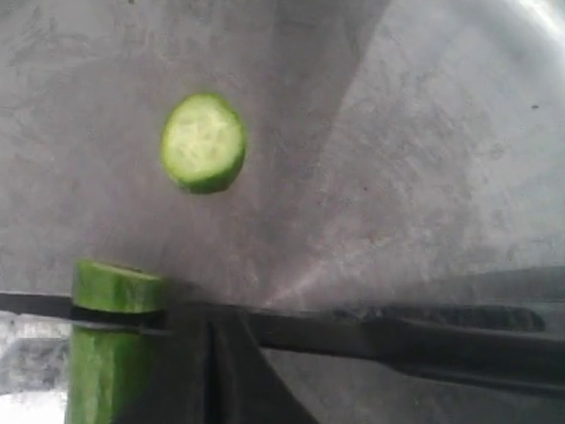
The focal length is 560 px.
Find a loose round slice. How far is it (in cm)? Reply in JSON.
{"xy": [203, 142], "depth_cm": 13.6}
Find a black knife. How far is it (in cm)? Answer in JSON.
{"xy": [342, 336], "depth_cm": 14.5}
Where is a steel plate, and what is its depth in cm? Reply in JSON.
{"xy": [411, 94], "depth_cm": 15.3}
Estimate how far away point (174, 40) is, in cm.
14.6
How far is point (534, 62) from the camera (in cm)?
15.7
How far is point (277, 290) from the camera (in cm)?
14.4
